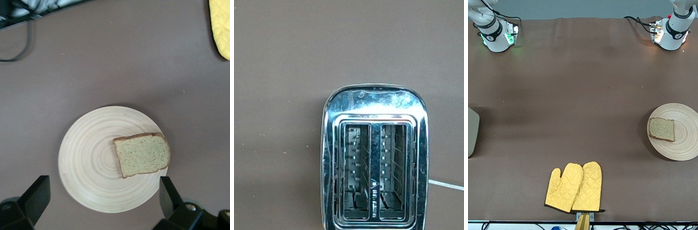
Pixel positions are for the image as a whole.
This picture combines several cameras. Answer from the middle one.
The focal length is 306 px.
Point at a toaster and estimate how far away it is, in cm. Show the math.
Pixel: (375, 168)
Edge pixels: (320, 170), (427, 170)
Apparent size = 427 - 320 = 107 px
Real size ≈ 15.5 cm
Distance = focal length * real size / apparent size = 306 * 15.5 / 107 = 44.3 cm
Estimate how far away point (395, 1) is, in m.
0.603
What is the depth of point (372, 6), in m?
0.604
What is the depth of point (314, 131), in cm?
61.5
